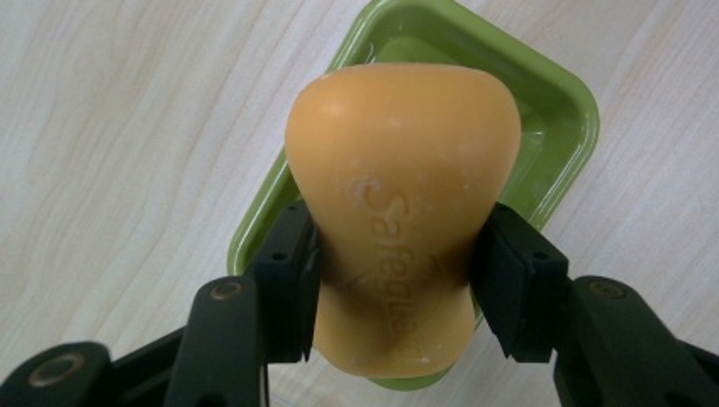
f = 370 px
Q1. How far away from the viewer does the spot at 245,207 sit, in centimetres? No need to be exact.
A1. 17 centimetres

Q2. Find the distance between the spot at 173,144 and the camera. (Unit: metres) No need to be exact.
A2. 0.16 metres

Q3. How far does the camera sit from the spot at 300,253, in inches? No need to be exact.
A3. 3 inches

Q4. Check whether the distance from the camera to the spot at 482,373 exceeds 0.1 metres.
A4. yes

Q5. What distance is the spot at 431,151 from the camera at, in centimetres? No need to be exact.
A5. 7 centimetres

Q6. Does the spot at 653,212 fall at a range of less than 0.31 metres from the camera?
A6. yes

